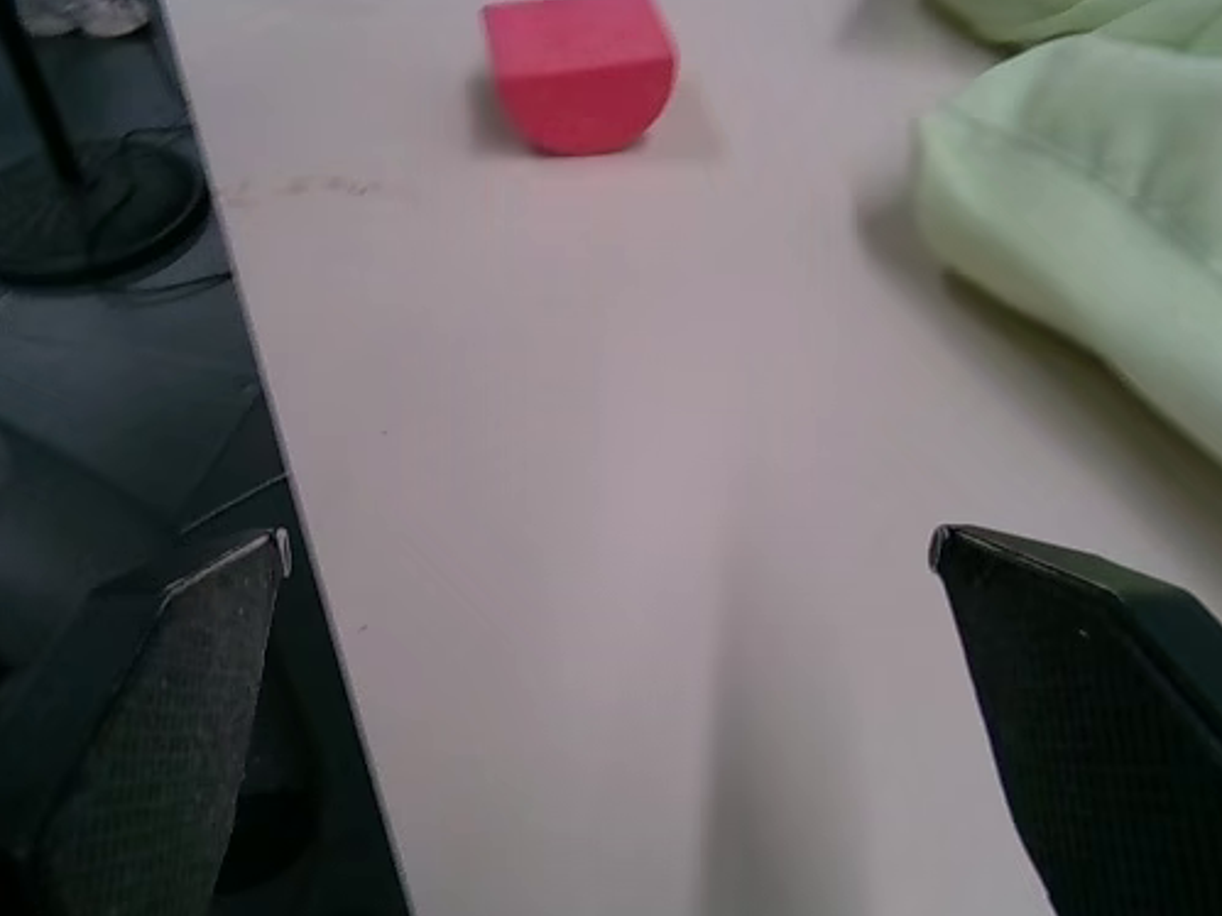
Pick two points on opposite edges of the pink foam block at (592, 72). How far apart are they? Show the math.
Physical span ≈ 4.7 cm
Edge pixels: (499, 84), (674, 63)
Span in pixels = sqrt((674 - 499)^2 + (84 - 63)^2) = 176 px
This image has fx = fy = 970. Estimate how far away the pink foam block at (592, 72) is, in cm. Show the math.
Depth = focal length * physical span / span in pixels = 970 * 4.7 / 176 = 25.9 cm
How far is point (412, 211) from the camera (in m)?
0.259
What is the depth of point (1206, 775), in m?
0.063
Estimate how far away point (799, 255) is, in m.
0.240
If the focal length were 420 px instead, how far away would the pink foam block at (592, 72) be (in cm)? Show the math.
Depth = focal length * physical span / span in pixels = 420 * 4.7 / 176 = 11.2 cm
